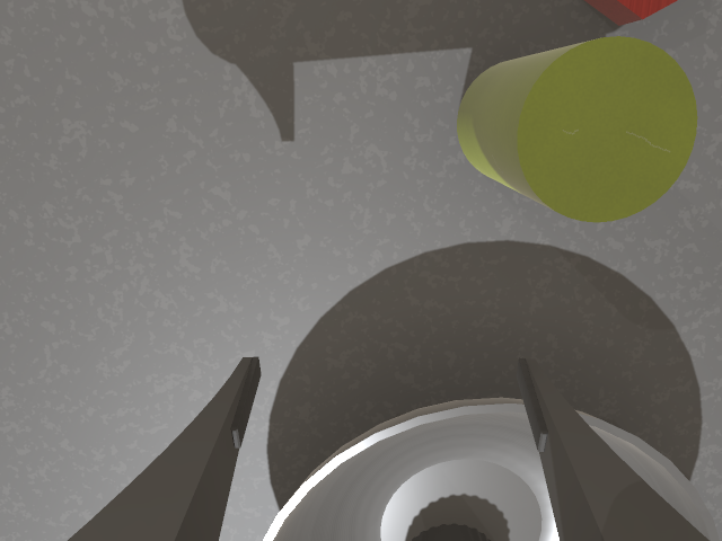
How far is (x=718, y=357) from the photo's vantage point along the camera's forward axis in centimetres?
23.8

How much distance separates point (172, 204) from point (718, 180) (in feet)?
0.66

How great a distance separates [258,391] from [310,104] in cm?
11.3

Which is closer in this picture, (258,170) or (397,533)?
(258,170)

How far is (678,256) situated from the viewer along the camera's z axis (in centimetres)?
22.6

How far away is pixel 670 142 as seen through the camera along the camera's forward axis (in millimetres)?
139

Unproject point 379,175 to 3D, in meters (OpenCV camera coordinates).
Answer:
(0.007, -0.035, 0.214)

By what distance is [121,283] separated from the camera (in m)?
0.22

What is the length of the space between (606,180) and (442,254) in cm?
8.8

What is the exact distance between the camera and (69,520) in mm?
250

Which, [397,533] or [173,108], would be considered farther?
[397,533]

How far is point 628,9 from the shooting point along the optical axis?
18.5cm

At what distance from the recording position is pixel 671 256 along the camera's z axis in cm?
22.6

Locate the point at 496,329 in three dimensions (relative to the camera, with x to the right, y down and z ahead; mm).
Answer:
(53, 23, 232)

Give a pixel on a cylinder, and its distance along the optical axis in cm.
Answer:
[582,126], 13.7 cm

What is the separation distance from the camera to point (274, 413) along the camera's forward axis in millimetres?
239

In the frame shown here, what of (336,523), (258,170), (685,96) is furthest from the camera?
(336,523)

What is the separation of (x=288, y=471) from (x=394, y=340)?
0.239 feet
